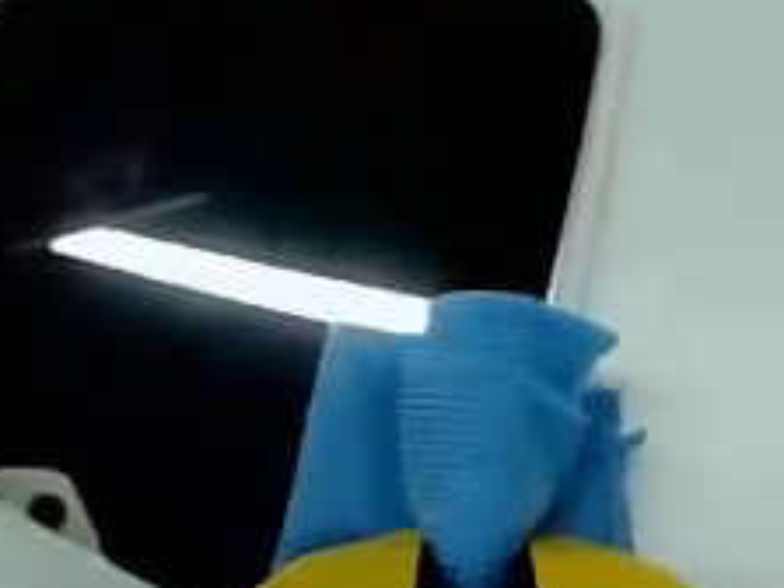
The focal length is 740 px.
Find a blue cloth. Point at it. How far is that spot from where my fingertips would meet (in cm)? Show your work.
Where the fingertips would meet: pixel (496, 512), depth ≈ 12.8 cm
Blue cloth: pixel (470, 435), depth ≈ 10.7 cm
Forward = object depth − fingertip depth = 10.7 − 12.8 = -2.1 cm
Right of the fingertips ≈ -0.6 cm
Down from the fingertips ≈ -2.2 cm
Distance = √(forward² + right² + down²) = √((-2.1)² + (-0.6)² + (-2.2)²) = 3.1 cm
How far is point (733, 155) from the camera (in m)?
0.151
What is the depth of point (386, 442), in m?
0.112
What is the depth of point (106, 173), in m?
0.189
